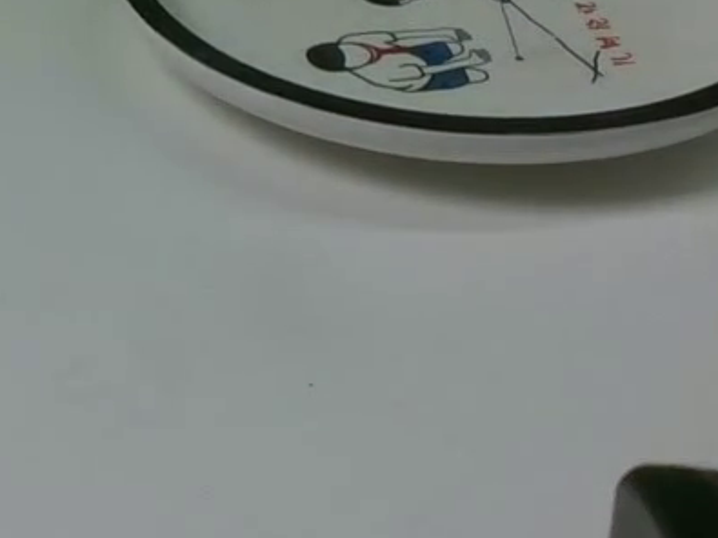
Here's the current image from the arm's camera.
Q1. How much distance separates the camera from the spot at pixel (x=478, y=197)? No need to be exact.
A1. 0.40 meters.

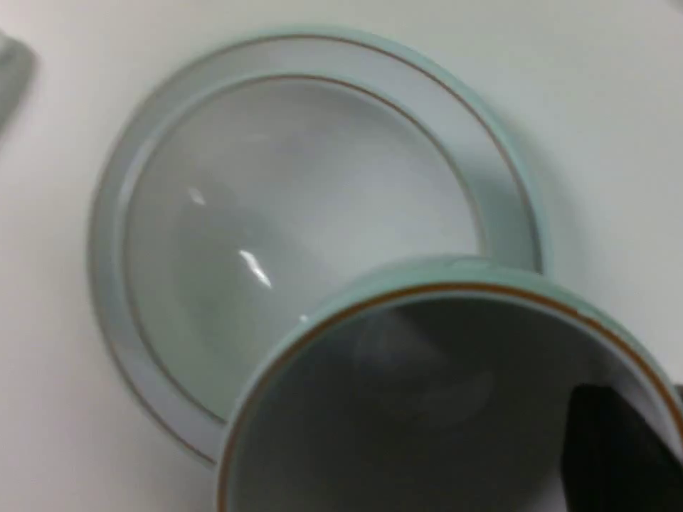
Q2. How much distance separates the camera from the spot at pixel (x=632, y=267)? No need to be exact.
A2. 0.26 meters.

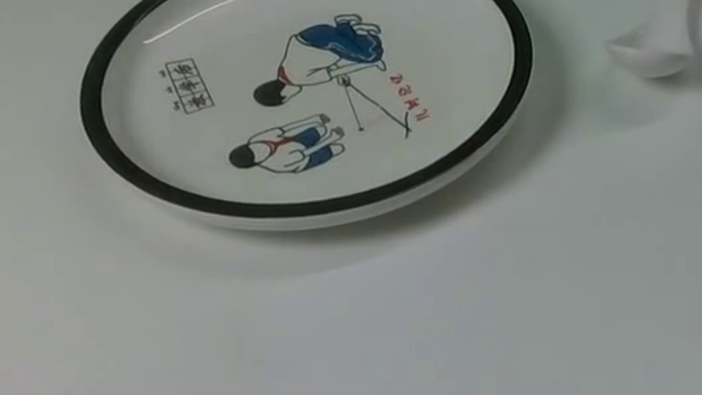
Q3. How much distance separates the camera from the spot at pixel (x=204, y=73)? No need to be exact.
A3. 0.54 meters.

